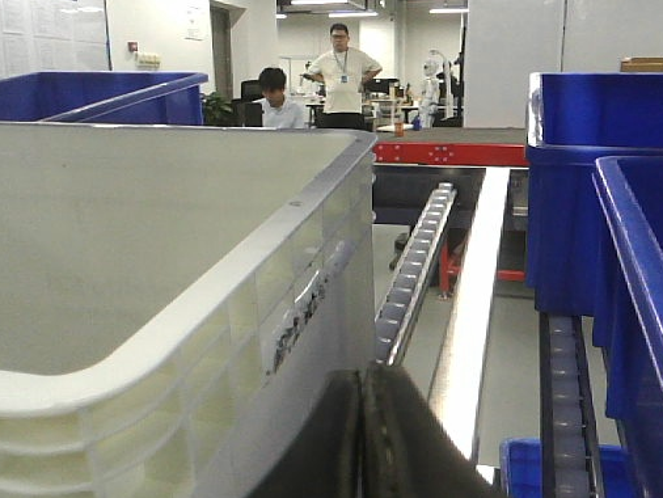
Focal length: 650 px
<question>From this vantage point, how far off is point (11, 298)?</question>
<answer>50 cm.</answer>
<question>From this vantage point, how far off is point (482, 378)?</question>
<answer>49 cm.</answer>
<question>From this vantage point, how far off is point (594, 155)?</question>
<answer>57 cm.</answer>
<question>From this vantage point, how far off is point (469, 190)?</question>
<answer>99 cm.</answer>
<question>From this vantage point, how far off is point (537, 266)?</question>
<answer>64 cm.</answer>
